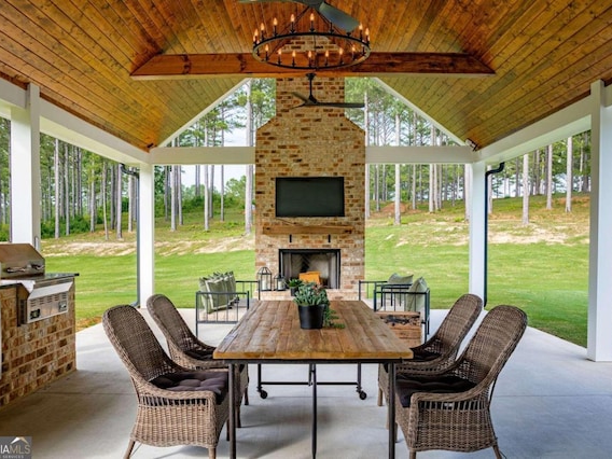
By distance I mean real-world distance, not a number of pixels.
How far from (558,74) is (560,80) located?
10 centimetres

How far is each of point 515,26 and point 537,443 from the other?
13.1 ft

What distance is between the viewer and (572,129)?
570 centimetres

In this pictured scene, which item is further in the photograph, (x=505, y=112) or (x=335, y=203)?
(x=335, y=203)

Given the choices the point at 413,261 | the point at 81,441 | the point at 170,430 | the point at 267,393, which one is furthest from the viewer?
the point at 413,261

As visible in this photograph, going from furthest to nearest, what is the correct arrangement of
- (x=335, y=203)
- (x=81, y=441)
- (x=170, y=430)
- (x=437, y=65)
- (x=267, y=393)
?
(x=335, y=203) > (x=437, y=65) > (x=267, y=393) > (x=81, y=441) > (x=170, y=430)

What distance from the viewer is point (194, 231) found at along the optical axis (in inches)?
674

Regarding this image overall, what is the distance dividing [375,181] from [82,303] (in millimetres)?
12266

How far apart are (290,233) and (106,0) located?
15.1 ft

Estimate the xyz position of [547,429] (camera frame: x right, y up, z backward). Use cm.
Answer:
(169, -140, -318)

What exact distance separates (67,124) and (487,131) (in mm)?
6279

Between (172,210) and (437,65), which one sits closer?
(437,65)

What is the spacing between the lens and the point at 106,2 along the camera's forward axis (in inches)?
174

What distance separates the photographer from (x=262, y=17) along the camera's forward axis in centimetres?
658

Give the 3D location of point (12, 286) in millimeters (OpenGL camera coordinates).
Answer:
(-2345, -452, -3654)

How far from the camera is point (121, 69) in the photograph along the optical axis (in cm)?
560

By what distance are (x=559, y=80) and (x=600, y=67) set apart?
603mm

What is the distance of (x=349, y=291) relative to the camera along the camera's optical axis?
8.26 metres

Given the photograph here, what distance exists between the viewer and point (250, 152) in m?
8.40

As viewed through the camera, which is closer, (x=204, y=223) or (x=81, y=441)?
(x=81, y=441)

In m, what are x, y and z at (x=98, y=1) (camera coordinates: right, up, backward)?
(-1.97, 2.16, -4.33)

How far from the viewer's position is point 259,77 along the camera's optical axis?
5969mm

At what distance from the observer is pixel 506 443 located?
2952 millimetres
